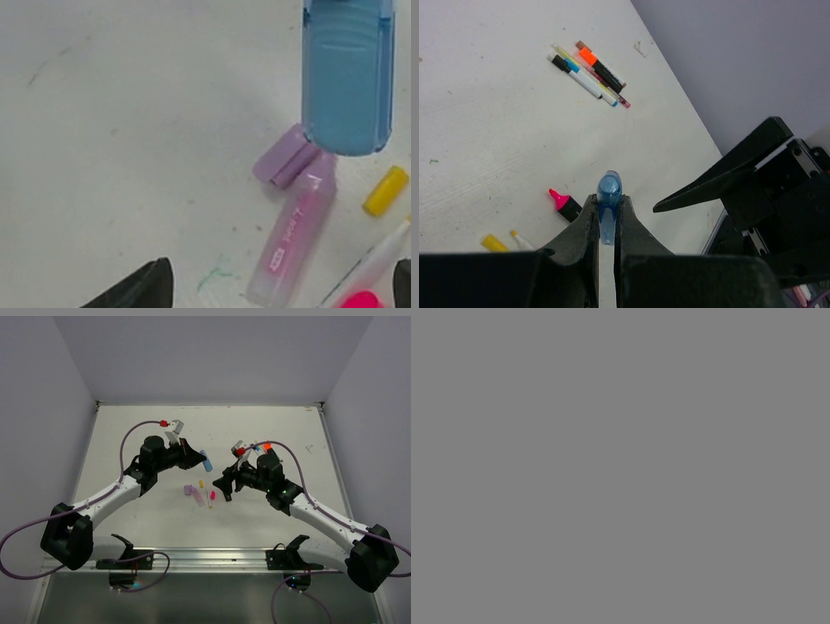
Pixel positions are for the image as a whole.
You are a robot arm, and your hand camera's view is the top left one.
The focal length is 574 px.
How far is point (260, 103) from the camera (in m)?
0.378
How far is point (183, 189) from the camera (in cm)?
36.9
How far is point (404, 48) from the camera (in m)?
0.367
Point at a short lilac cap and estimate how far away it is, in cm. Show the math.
Position in the image: (283, 156)
Edges: (272, 145), (300, 173)
Size in the image = sqrt((300 - 272)**2 + (173 - 145)**2) = 40 px
True size ~ 2.4 cm
Distance = focal length * true size / size in the image = 574 * 2.4 / 40 = 34.4 cm
